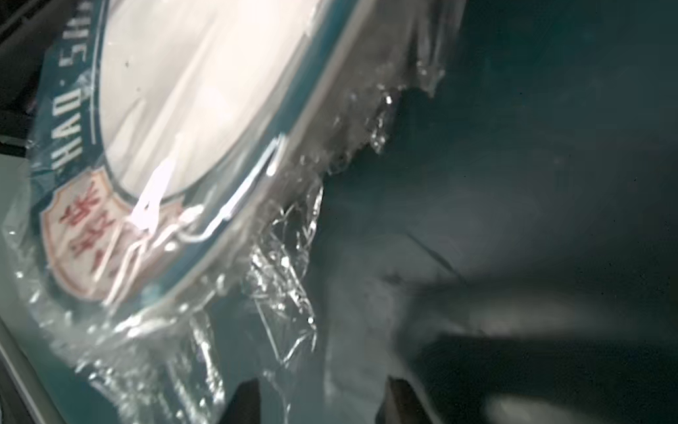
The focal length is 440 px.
The z-distance from the camera to the spot at 76,80 is 15.1 centimeters.
Looking through the camera, the spot at 528,305 is about 9.2 centimeters away.
Of the two, the spot at 595,287 and the spot at 396,194, the farther is the spot at 396,194.
The camera is separated from the spot at 444,116 by 9.8 centimeters.
From where the picture was taken, the spot at 499,378 is about 9.7 centimeters away.
The spot at 492,365 lies at roughly 9.8 centimeters from the camera.
